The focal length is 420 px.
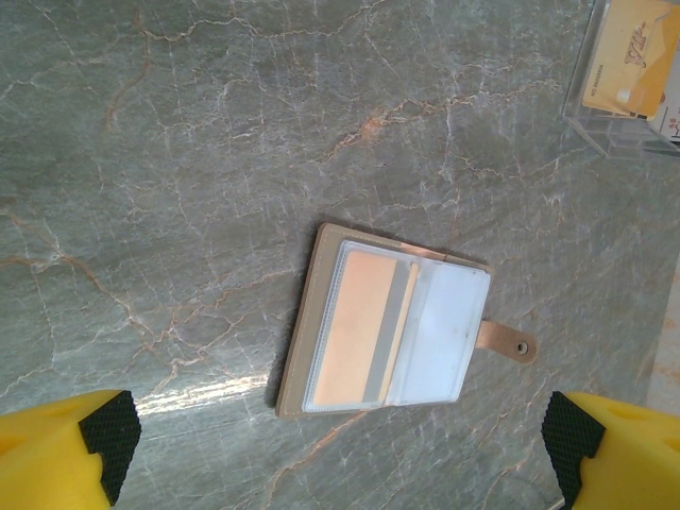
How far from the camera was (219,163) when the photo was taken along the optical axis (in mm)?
179

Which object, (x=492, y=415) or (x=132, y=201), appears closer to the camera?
(x=132, y=201)

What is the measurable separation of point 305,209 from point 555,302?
28.3 cm

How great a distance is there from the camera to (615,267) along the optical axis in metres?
0.444

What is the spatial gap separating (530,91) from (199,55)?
0.781 feet

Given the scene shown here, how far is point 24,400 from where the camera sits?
0.153 metres

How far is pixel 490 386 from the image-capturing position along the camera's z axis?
0.341 m

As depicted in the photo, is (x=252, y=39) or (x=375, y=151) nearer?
(x=252, y=39)

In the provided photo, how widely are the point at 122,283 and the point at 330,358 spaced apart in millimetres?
110

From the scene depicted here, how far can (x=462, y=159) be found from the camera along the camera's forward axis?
269mm

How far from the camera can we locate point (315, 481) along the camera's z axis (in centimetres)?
24.6

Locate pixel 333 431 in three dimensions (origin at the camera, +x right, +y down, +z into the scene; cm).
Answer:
(-0.1, 10.4, 24.7)

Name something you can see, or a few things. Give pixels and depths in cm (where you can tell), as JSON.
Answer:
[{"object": "clear box", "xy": [627, 64]}, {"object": "peach credit card", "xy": [356, 329], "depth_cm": 23.0}, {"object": "card holder", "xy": [388, 324], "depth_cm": 24.4}]

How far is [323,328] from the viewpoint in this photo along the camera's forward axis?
218 millimetres

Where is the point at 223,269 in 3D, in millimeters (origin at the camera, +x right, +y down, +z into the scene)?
(-50, 6, 189)

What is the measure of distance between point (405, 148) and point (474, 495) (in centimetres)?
30.7

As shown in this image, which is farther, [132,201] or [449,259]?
[449,259]

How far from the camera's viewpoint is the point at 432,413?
302mm
